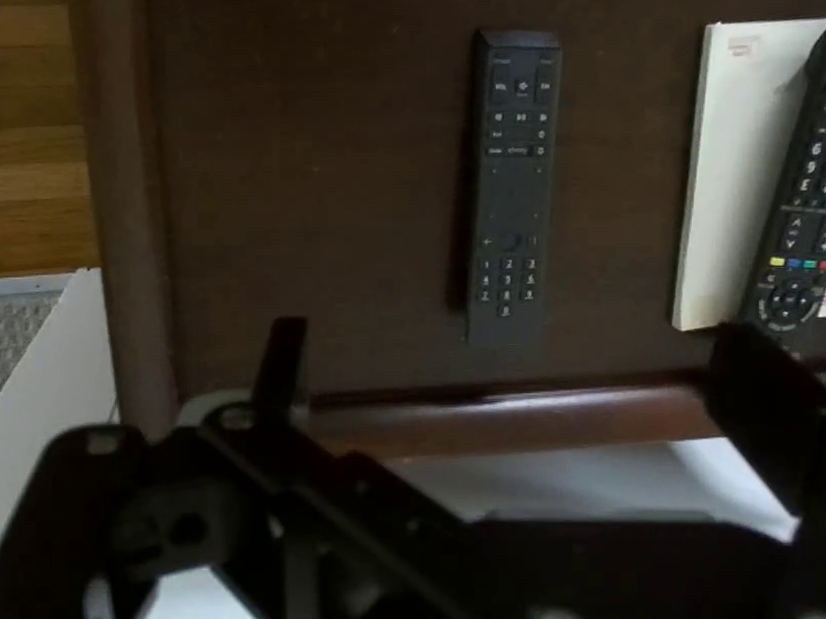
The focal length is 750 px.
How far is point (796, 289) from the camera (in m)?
0.443
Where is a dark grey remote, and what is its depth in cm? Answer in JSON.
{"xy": [516, 54], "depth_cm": 38.8}
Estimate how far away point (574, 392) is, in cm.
47.7
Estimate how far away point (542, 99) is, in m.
0.396
